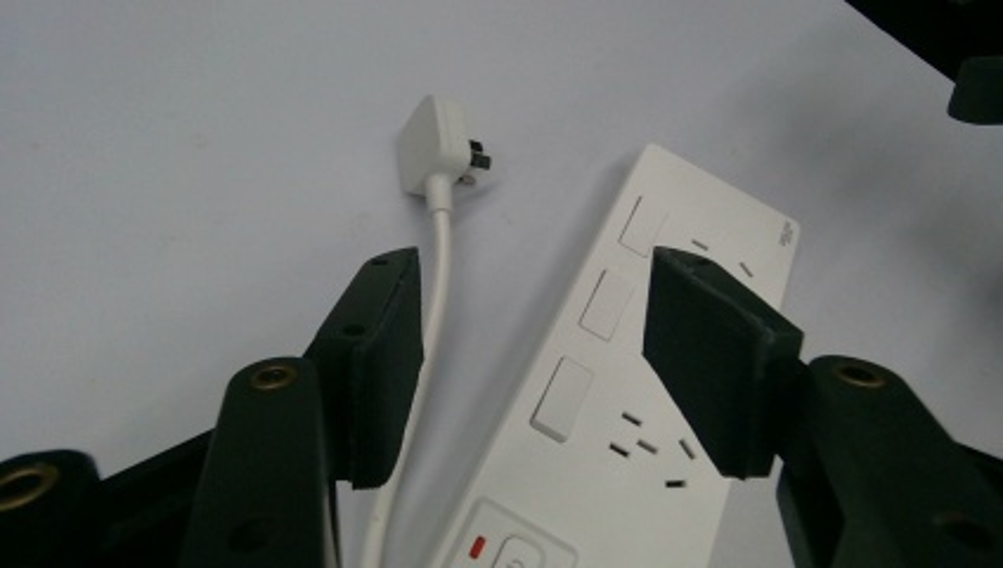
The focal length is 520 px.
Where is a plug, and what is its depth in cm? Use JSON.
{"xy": [441, 159], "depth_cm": 21.5}
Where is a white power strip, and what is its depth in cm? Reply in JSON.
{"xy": [597, 488], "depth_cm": 17.9}
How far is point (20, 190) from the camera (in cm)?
20.3
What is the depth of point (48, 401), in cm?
17.6
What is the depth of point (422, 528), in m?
0.184
